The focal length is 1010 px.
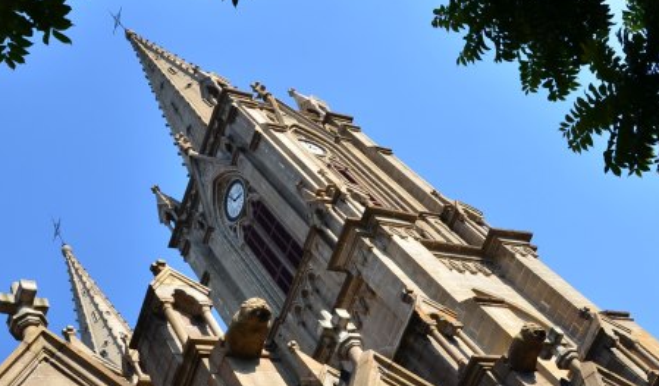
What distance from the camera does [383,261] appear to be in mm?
28738

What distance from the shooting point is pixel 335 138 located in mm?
42828

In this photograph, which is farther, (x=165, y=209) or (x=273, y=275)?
(x=165, y=209)

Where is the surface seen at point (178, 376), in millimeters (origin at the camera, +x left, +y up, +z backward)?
(2065, -2503, -13831)

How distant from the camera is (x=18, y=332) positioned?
13.1 metres

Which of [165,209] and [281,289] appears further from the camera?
[165,209]

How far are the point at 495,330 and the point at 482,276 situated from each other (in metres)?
6.72

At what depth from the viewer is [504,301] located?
2673 centimetres

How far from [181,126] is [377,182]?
1298cm

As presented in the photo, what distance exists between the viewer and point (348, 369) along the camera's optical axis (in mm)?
15085

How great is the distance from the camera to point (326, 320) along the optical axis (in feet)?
54.8

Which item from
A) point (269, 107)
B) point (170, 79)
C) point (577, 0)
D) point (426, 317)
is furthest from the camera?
point (170, 79)

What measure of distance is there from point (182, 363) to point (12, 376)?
2.60 m

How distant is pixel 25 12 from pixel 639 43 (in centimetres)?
724

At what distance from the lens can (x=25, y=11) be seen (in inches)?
325

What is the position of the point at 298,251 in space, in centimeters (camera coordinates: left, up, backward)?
(105, -199, -3434)

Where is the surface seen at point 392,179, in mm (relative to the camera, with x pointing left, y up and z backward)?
(-2445, 516, -39453)

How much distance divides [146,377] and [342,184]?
1712 centimetres

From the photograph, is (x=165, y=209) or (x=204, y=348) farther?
(x=165, y=209)

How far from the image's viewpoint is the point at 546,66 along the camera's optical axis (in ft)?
41.4

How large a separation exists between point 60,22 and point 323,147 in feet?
109

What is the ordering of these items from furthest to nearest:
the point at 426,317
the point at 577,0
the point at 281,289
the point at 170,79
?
the point at 170,79 → the point at 281,289 → the point at 426,317 → the point at 577,0

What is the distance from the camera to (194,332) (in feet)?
46.7
